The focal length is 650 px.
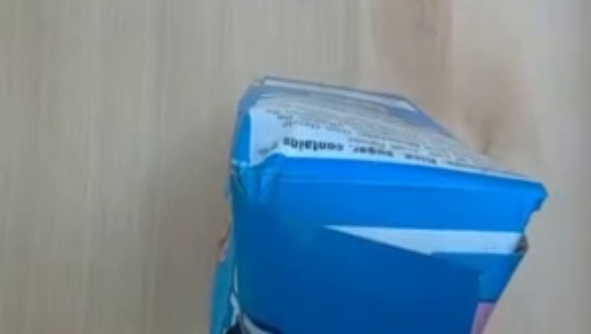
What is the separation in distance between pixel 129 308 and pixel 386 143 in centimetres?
14.3

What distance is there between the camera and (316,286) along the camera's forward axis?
0.241ft

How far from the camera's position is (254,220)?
0.074 m

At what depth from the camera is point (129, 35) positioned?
21.4cm

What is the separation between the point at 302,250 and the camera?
73 millimetres

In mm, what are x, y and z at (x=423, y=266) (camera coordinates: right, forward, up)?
(14, 73, -11)

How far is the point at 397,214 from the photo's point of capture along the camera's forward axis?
2.90 inches

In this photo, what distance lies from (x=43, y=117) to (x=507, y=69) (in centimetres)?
20.6

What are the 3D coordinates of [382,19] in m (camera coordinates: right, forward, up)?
(0.037, 0.294, 0.063)

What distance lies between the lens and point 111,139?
20.9 cm

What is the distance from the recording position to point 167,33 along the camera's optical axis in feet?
0.717

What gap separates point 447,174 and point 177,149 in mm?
150

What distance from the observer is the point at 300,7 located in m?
0.235

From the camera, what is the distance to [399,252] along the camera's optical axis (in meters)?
0.073

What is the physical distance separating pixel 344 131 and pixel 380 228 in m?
0.018

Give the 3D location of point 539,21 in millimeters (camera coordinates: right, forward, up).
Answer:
(113, 318, 66)

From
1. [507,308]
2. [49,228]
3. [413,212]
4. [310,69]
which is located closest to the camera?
[413,212]

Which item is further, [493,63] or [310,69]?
[493,63]

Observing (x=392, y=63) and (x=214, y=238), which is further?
(x=392, y=63)

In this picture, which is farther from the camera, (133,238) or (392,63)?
(392,63)

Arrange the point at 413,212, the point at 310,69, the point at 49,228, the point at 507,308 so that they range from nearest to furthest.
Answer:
the point at 413,212, the point at 49,228, the point at 310,69, the point at 507,308

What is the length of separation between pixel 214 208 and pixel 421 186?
14.9 centimetres
